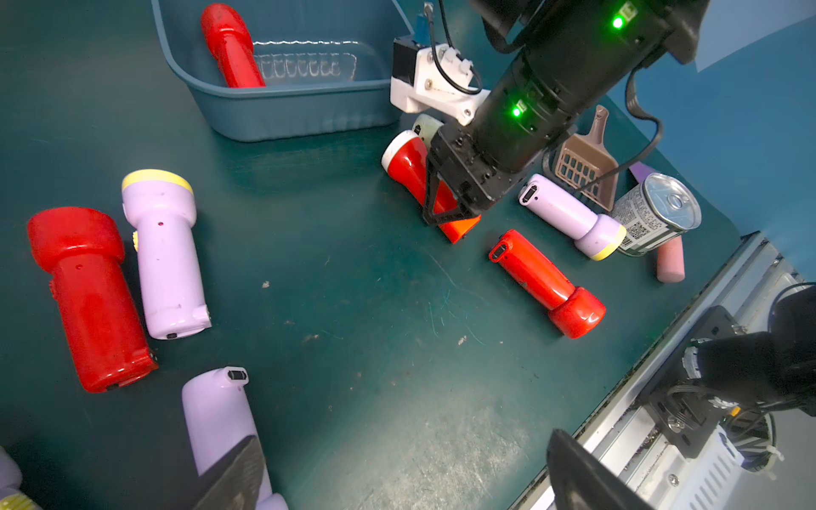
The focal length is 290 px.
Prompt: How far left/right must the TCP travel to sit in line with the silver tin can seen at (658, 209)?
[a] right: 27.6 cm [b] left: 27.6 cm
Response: a

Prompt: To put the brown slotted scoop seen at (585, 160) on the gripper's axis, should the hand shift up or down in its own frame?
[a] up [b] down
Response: a

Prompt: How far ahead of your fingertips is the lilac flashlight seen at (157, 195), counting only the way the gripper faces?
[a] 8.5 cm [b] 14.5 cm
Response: b

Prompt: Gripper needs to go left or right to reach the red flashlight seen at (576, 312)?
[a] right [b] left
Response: a

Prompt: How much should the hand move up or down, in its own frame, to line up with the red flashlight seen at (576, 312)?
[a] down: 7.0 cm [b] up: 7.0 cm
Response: a

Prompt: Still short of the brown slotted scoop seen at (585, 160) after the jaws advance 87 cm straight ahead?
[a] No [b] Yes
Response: a

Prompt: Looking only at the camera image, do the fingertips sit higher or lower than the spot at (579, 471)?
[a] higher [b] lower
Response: a

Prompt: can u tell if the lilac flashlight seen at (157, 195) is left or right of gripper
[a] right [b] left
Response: b

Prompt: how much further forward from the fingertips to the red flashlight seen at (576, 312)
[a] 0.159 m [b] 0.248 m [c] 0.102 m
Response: a

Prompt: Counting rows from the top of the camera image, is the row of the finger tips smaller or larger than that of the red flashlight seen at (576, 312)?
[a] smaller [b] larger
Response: b

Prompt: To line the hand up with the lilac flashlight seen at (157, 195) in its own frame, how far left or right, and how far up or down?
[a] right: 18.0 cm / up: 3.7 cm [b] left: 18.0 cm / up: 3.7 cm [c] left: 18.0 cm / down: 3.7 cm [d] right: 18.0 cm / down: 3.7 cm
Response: b

